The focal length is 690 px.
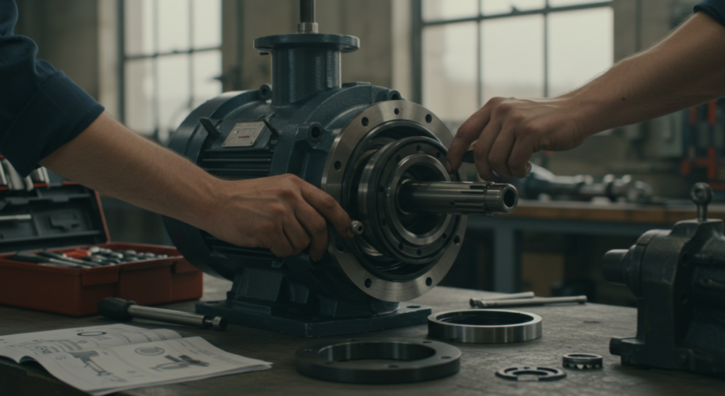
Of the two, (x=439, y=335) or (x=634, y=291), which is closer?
(x=634, y=291)

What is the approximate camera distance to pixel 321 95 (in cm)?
114

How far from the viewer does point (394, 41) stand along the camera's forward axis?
14.9 ft

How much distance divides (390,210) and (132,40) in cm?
615

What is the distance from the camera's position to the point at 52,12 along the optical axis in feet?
22.7

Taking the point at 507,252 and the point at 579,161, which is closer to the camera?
the point at 507,252

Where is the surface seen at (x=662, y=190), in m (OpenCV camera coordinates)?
(1.55, -0.04, 3.58)

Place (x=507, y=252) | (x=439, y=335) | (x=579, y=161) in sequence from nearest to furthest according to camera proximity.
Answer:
(x=439, y=335)
(x=507, y=252)
(x=579, y=161)

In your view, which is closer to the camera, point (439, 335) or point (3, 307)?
point (439, 335)

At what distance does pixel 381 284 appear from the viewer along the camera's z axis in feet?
3.59

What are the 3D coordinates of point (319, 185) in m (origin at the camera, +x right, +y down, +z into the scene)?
(-0.06, -0.02, 1.04)

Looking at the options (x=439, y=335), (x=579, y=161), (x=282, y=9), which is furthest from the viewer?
(x=282, y=9)

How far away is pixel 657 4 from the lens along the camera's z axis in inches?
138

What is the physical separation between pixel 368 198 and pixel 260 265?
0.24 m

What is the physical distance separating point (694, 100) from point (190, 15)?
18.0 ft

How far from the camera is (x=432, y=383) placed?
785 millimetres

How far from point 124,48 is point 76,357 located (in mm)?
6281

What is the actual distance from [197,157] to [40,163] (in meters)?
0.33

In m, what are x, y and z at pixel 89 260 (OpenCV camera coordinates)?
(-0.54, 0.12, 1.37)

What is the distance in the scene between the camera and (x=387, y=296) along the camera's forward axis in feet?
3.61

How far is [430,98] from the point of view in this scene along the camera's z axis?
4.65 metres

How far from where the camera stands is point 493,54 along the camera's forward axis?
427 cm

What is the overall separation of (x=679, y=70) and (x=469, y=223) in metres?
2.23
